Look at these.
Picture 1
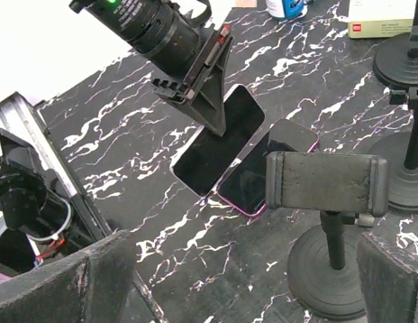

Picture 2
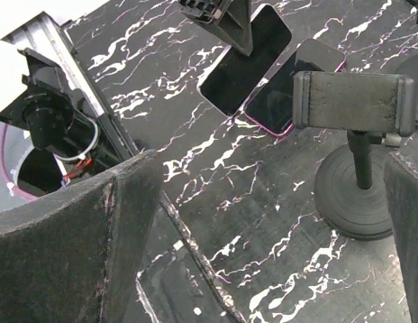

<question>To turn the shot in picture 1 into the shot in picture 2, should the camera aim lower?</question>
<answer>yes</answer>
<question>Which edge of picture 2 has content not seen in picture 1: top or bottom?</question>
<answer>bottom</answer>
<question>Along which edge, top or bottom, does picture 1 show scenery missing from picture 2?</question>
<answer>top</answer>
